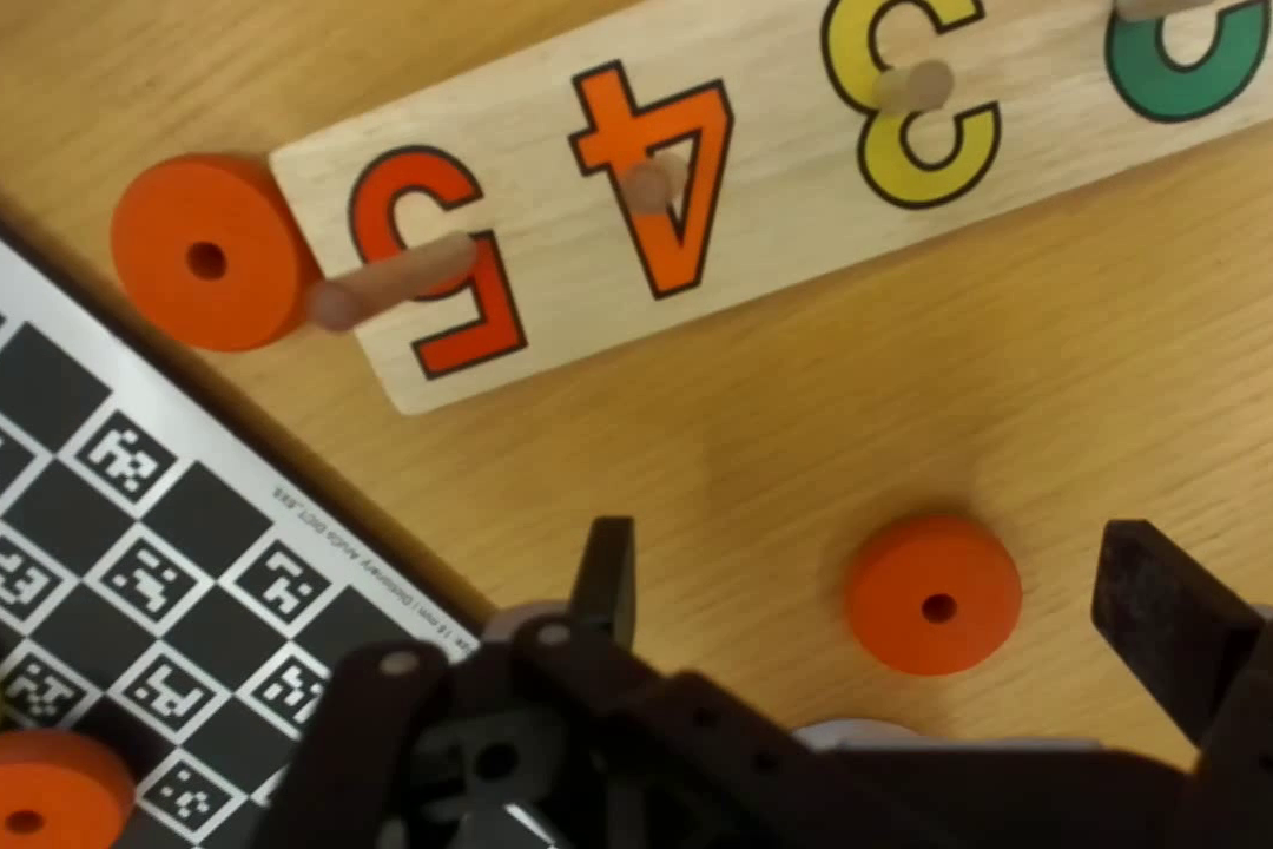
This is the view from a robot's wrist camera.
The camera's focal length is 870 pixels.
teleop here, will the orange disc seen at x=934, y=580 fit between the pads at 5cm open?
yes
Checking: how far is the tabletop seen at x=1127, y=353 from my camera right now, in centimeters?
17.6cm
